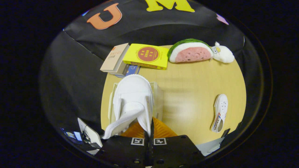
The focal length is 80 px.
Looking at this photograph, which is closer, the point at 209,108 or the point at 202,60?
the point at 209,108

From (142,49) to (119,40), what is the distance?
33.2 cm

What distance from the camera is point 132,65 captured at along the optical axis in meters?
0.46

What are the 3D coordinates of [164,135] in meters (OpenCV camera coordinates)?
(0.017, 0.075, 0.076)

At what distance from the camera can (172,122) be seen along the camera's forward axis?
32.3 centimetres

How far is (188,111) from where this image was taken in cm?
32.1

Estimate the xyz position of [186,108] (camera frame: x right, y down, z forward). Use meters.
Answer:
(0.172, 0.132, 0.330)

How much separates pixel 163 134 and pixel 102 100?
556mm

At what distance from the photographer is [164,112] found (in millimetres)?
354

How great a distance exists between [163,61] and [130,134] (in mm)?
419

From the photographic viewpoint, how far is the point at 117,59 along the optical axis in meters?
0.41

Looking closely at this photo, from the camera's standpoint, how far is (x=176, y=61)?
39.6 cm

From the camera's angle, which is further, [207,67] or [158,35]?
[158,35]

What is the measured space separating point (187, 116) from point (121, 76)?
19.11 inches

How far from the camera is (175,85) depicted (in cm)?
39.1

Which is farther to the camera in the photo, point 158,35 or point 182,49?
point 158,35

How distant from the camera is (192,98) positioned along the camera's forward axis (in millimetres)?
340
